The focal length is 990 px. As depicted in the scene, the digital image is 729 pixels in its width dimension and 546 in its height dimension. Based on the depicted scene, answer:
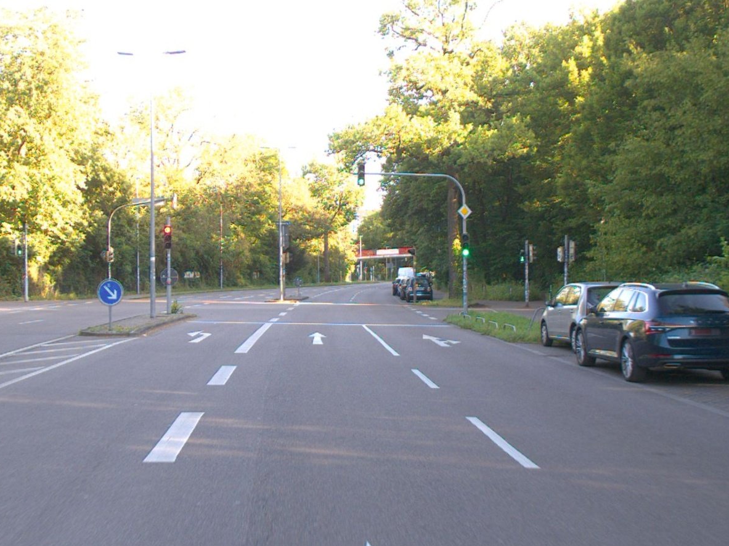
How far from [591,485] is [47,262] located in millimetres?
54129

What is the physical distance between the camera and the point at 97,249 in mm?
68210

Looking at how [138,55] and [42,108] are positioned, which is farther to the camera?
[42,108]

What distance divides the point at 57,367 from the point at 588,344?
953cm

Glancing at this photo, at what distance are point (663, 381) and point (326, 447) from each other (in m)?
8.38

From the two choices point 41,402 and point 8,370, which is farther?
point 8,370

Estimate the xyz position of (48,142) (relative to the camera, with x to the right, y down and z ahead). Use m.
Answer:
(-16.98, -6.70, 52.74)

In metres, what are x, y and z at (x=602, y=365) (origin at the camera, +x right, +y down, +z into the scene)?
(4.37, 1.62, 18.53)

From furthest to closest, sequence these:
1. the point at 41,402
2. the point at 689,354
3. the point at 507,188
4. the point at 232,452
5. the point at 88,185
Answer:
the point at 507,188 → the point at 88,185 → the point at 689,354 → the point at 41,402 → the point at 232,452

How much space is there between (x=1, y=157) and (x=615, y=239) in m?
34.7

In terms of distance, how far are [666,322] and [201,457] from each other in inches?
351

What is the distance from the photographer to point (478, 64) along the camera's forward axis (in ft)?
191

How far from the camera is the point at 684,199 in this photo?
31.5 meters

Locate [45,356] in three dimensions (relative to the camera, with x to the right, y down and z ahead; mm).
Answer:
(-6016, 1507, 18477)

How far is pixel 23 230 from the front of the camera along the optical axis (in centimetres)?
5991

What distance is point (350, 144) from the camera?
5871cm

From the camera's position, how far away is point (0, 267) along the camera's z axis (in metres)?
53.7

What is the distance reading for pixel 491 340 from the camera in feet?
83.2

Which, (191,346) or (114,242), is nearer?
(191,346)

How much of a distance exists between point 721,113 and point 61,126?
3613 centimetres

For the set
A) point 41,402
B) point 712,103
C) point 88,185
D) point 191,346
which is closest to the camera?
point 41,402

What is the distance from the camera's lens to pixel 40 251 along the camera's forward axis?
54.4 metres

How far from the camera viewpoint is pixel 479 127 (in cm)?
5702
